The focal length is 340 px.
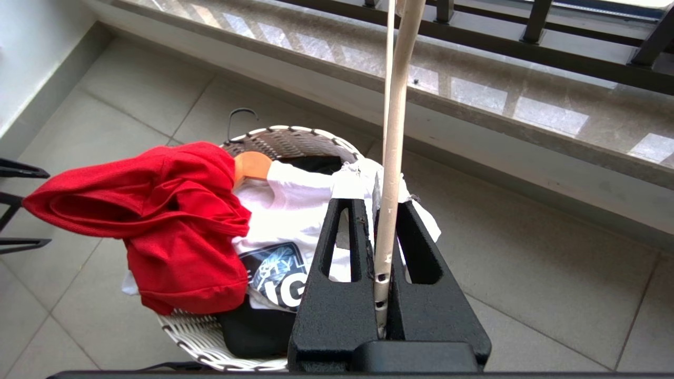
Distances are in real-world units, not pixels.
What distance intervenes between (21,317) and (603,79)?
146.3 cm

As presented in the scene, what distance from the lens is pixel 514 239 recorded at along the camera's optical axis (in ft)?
2.227

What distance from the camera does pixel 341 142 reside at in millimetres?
466

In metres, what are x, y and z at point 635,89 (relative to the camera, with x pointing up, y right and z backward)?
(0.132, 0.388, -0.442)

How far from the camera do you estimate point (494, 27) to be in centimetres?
47.7

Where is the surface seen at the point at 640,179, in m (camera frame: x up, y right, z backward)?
(0.014, 0.398, -0.447)

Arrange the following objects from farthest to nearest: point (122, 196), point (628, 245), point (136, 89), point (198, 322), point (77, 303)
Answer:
point (136, 89) > point (77, 303) > point (628, 245) > point (198, 322) > point (122, 196)

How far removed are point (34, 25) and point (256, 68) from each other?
882 millimetres

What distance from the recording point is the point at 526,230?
67.6 centimetres

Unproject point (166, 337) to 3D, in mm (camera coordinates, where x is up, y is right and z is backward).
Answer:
(-357, -418, -822)

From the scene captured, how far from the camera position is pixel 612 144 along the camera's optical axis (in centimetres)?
43.4

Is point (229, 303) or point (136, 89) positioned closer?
point (229, 303)

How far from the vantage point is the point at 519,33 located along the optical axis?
1.521 ft

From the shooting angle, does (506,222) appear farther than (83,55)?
No

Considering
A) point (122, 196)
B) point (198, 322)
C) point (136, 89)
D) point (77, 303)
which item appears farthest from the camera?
point (136, 89)

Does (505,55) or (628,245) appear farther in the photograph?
(628,245)

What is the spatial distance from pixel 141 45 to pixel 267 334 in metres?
1.229

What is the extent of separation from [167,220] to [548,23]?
1.832 ft

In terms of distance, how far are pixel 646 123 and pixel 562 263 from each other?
0.308 m

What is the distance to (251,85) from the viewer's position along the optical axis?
3.225 feet

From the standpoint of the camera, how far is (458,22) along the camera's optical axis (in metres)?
0.494

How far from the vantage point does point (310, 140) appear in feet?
1.680

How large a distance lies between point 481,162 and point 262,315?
1.609 feet
